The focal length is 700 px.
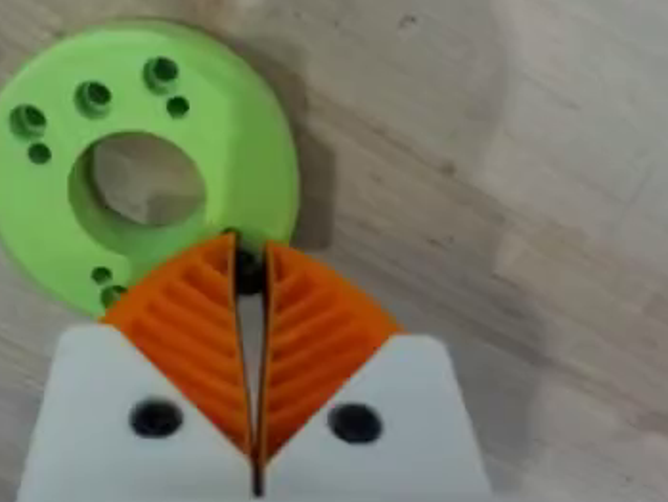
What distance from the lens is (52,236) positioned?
19.9 centimetres

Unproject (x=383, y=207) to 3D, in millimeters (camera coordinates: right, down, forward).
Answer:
(14, -13, 213)

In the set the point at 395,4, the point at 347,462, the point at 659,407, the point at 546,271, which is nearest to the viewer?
the point at 347,462

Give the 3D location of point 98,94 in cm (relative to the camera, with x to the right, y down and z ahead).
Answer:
(-6.7, -4.5, 19.2)

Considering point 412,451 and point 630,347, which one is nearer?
point 412,451

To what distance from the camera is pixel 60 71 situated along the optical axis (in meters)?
0.184

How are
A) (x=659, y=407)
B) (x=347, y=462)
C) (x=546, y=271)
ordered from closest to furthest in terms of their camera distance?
1. (x=347, y=462)
2. (x=546, y=271)
3. (x=659, y=407)

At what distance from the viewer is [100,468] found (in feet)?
0.358

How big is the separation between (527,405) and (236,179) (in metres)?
0.131

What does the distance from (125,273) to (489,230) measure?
110mm

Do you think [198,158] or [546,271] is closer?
[198,158]

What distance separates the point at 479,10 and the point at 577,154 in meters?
0.051

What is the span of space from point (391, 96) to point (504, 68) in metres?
0.031

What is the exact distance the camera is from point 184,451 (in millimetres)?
114

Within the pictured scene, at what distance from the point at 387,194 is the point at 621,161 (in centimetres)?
6.6

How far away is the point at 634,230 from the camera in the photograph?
0.732 feet

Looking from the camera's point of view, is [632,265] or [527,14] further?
[632,265]

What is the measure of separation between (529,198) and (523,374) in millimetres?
65

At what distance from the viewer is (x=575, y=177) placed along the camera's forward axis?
0.213 m

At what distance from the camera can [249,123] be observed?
0.635ft

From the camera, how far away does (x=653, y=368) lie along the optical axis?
0.249 m

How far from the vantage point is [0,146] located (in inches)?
7.42

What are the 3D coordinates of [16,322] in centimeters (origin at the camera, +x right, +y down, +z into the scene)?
(-10.7, 2.4, 22.4)
